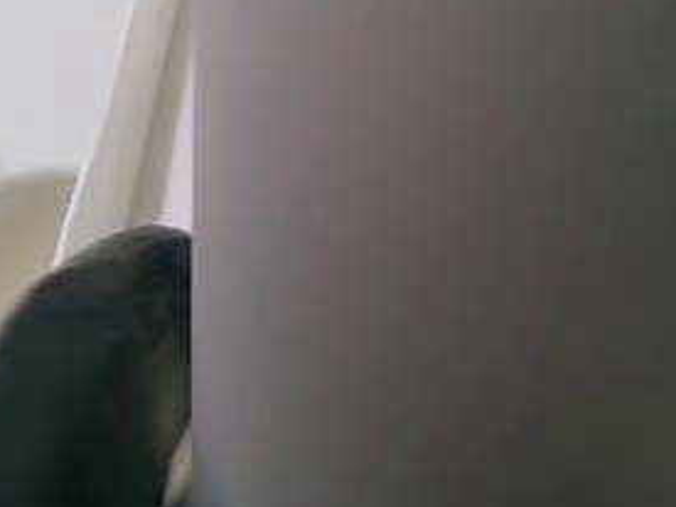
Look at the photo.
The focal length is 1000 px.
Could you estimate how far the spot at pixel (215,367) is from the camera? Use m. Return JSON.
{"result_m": 0.061}

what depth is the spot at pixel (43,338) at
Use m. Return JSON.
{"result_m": 0.066}

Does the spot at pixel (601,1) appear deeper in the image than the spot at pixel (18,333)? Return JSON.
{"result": false}

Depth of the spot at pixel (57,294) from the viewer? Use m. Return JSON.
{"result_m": 0.070}

